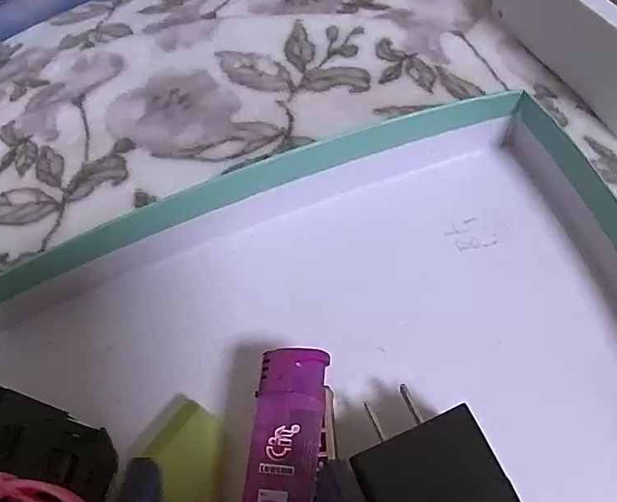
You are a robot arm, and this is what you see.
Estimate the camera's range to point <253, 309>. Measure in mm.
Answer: 180 mm.
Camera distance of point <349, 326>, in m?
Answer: 0.173 m.
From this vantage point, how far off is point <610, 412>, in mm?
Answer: 147 mm.
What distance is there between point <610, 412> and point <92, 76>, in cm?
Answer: 31.0 cm.
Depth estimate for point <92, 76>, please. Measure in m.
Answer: 0.273 m.
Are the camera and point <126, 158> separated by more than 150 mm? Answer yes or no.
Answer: Yes.
